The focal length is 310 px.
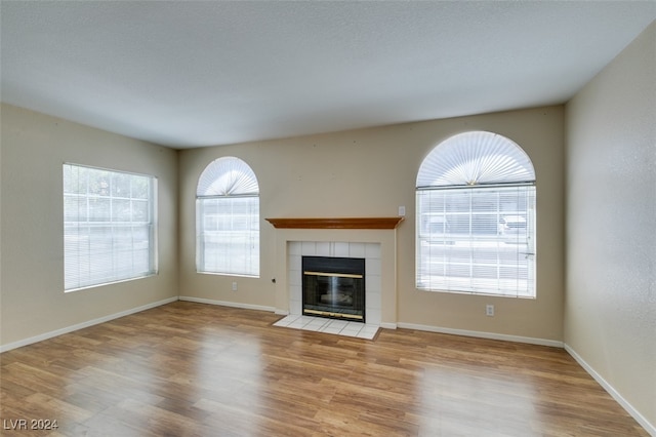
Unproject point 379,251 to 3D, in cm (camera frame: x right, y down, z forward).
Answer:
(66, 42, 388)

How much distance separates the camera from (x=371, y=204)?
394cm

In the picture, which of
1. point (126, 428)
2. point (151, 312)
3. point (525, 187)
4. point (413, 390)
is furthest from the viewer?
point (151, 312)

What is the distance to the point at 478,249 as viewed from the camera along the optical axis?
3488 mm

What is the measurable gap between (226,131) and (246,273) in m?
2.10

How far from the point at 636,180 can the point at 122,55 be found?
364cm

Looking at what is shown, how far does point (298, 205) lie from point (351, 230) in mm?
892

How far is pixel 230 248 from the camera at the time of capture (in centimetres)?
482

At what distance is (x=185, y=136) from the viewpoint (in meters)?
4.32

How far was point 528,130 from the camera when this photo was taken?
10.7 feet

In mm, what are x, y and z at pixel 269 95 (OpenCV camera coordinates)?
(-560, -1163, 2906)

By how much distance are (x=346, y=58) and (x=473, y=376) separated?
2.75 meters

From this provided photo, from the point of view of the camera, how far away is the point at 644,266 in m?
1.98

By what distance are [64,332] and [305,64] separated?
406 cm

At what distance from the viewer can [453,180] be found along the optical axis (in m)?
3.59

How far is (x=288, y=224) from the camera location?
4.25m

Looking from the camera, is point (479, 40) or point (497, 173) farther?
point (497, 173)

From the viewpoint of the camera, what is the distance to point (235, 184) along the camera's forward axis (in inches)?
189

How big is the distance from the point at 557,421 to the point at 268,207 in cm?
380

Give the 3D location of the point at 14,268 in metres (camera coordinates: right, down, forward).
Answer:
(-3.25, 0.52, 3.17)

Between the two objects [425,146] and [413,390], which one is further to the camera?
[425,146]

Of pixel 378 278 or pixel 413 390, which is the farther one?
pixel 378 278

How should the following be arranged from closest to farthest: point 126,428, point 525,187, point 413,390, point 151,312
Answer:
point 126,428, point 413,390, point 525,187, point 151,312
